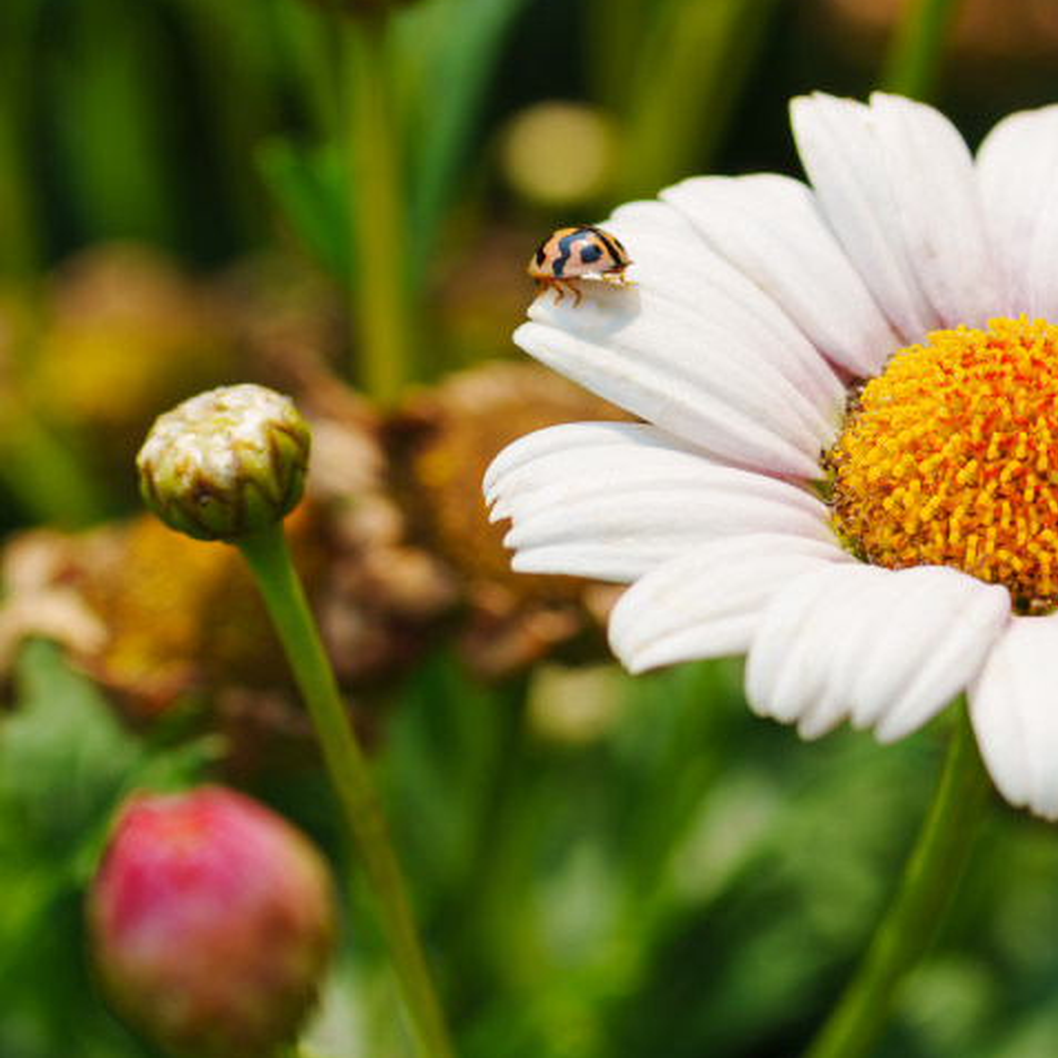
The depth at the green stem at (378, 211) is 163 millimetres.
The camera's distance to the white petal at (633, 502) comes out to 128 millimetres.
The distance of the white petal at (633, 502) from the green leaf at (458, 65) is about 56 millimetres.
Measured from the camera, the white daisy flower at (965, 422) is 139 millimetres away.
